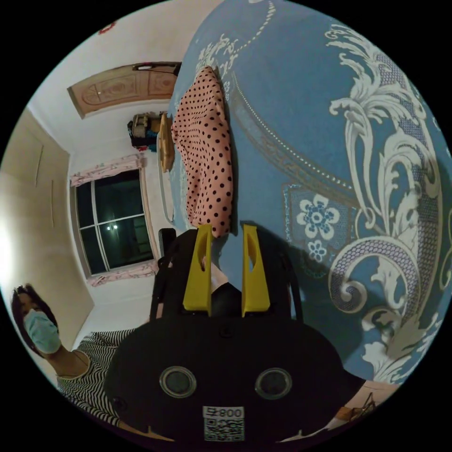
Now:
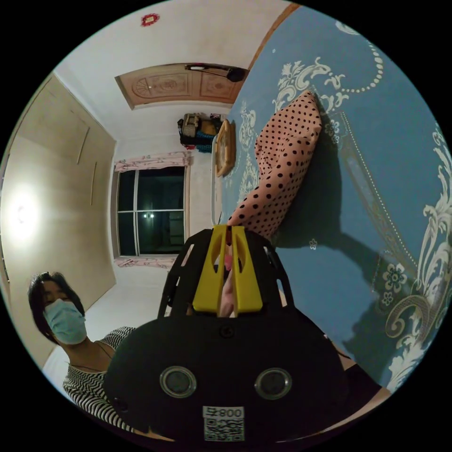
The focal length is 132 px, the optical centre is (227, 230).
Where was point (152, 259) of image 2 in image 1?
[123, 271]
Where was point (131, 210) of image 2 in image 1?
[92, 224]
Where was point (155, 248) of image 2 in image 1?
[126, 260]
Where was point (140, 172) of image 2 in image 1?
[95, 182]
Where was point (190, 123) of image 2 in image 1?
[139, 124]
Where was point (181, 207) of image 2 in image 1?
[141, 212]
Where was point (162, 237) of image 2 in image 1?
[130, 247]
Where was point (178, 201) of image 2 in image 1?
[139, 206]
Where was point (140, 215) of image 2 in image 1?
[103, 228]
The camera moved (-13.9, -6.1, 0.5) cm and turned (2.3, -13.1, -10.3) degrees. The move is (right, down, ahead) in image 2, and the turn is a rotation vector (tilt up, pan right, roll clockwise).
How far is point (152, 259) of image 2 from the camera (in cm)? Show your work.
Same point in image 1: (123, 271)
Lens distortion: too large to triangulate
Estimated depth ≈ 348.6 cm
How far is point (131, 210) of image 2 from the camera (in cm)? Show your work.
Same point in image 1: (92, 224)
Lens distortion: too large to triangulate
Estimated depth ≈ 342.1 cm
